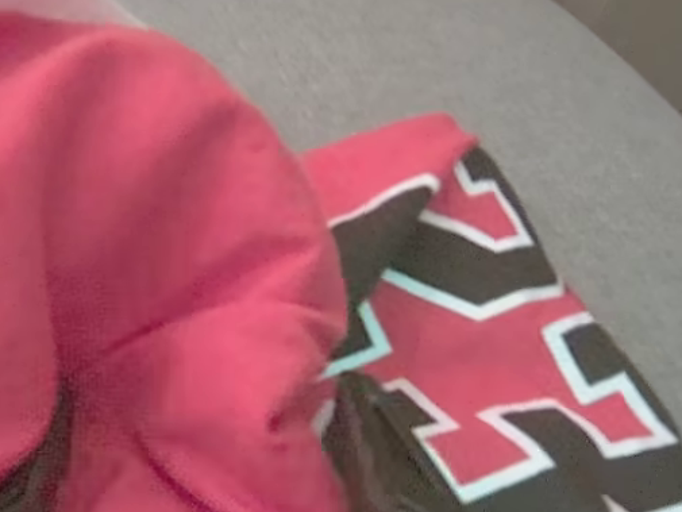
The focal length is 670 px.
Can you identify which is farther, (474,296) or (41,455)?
(474,296)

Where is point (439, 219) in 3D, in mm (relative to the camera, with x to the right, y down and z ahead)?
(19, -7, 143)

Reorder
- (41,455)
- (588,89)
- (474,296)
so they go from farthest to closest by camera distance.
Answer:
(588,89), (474,296), (41,455)

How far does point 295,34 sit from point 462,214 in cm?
14.0

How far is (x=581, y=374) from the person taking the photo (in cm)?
13.8

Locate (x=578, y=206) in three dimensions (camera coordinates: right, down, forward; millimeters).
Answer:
(74, -15, 236)

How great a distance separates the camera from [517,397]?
5.13 inches

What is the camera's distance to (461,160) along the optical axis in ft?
0.492

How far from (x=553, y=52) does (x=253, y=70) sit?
14.3 centimetres

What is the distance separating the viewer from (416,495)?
0.085 metres

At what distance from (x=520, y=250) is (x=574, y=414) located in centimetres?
3.5

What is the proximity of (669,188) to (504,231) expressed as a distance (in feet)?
0.450

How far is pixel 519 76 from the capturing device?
286 mm

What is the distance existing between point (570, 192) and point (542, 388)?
0.121 metres

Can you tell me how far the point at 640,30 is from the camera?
0.425m

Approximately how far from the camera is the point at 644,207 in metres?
0.248

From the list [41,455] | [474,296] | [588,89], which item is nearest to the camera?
[41,455]

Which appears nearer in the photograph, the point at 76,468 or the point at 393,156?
the point at 76,468

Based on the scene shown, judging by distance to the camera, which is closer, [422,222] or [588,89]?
[422,222]

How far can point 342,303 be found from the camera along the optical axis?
0.350ft

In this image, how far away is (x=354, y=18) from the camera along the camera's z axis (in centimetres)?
28.1

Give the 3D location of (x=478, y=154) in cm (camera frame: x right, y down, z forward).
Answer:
(2.8, -2.1, 15.3)
